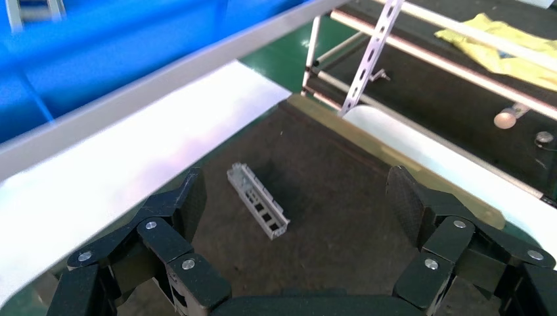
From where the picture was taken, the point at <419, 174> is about 50.8 centimetres away.
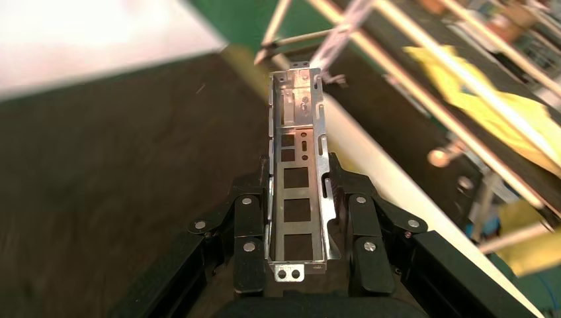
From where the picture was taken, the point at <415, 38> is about 84.4 centimetres away.
